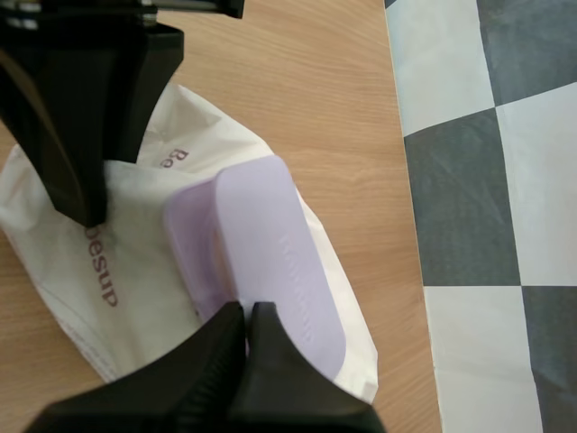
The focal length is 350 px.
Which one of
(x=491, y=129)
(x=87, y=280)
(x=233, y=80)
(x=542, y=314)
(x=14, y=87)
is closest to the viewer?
(x=14, y=87)

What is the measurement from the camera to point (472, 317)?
314 mm

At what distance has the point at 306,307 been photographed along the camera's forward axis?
0.431 ft

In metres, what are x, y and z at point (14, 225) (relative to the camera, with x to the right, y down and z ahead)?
(-0.116, 0.002, 0.145)

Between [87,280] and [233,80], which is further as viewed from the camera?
[233,80]

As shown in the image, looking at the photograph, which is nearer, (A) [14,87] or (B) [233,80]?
(A) [14,87]

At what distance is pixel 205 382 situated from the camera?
63mm

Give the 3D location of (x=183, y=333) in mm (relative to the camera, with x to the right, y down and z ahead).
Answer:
(-39, 41, 126)

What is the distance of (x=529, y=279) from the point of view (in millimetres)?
281

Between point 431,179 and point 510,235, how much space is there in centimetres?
8.8

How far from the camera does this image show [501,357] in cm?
29.5

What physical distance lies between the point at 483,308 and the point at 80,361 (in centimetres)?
30.7

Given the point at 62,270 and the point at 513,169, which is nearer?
the point at 62,270

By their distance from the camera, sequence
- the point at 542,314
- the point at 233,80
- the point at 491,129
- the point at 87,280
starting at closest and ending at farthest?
the point at 87,280, the point at 233,80, the point at 542,314, the point at 491,129

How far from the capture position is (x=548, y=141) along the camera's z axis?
271 millimetres

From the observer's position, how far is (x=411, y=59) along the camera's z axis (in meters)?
0.362

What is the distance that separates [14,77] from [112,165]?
45 mm

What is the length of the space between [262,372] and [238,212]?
0.200 feet

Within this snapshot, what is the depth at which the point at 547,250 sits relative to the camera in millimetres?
271

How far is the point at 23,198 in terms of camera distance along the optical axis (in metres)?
0.149

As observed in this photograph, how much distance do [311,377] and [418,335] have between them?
0.300m

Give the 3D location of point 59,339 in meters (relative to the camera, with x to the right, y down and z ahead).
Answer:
(-0.111, 0.058, 0.166)

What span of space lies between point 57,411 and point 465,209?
1.110ft
